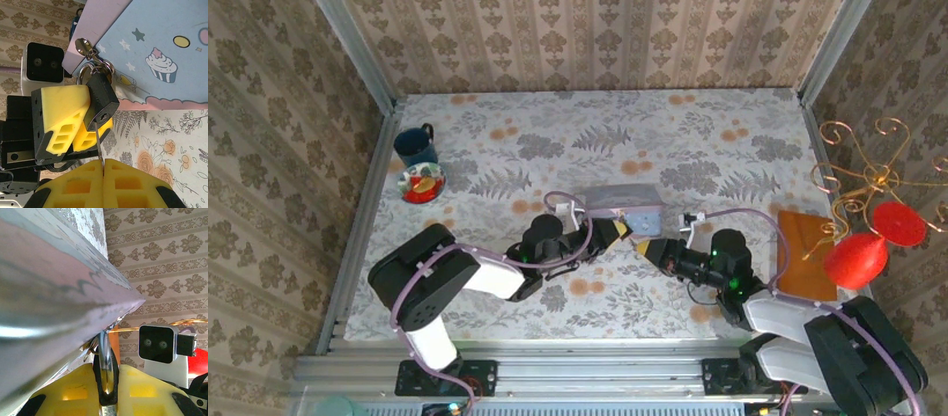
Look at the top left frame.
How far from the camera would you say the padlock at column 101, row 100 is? 104 mm
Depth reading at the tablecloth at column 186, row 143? 181 mm
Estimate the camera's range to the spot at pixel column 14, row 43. 701 mm
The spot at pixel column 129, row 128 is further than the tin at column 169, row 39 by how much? 234 mm
